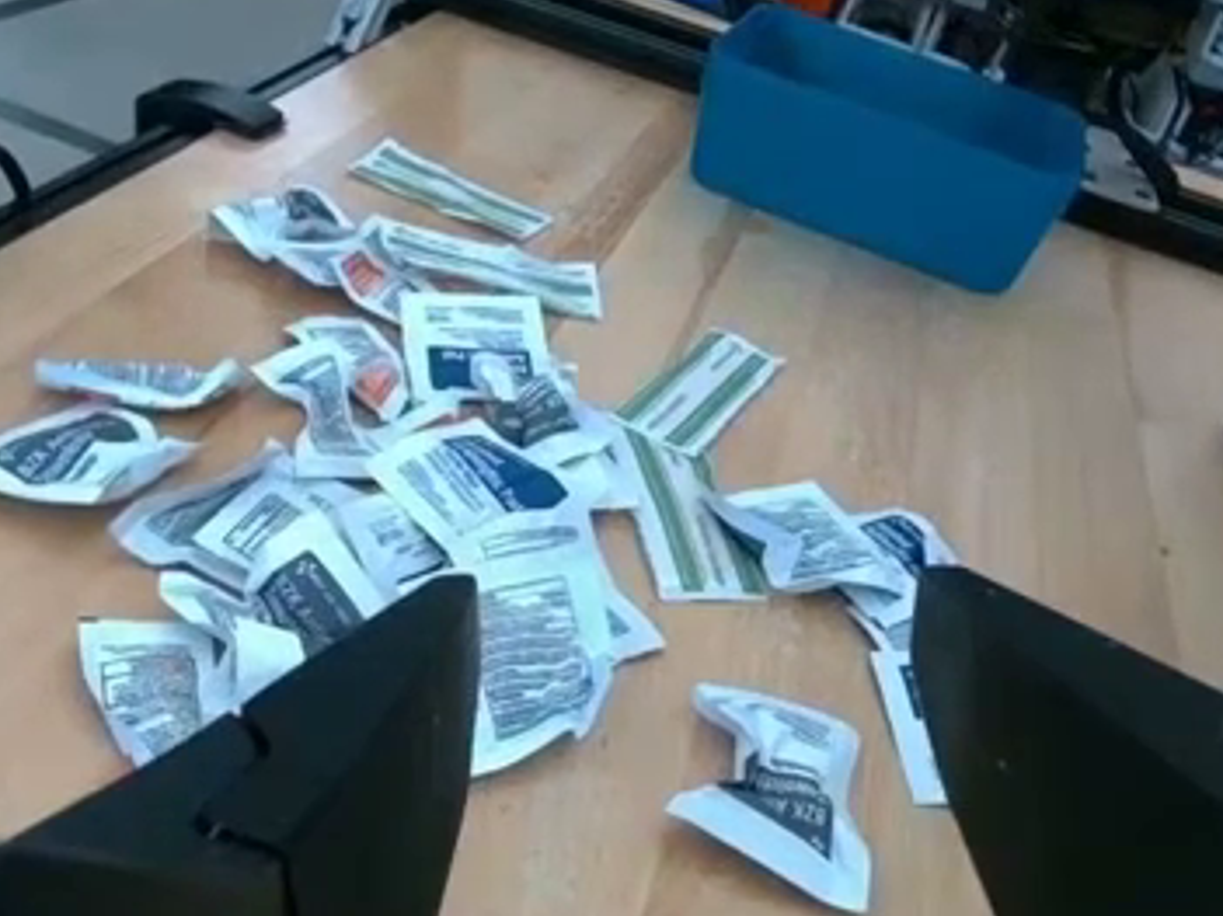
<question>How much is the width of the blue bin at column 893, row 137?</question>
<answer>About 0.178 m.</answer>
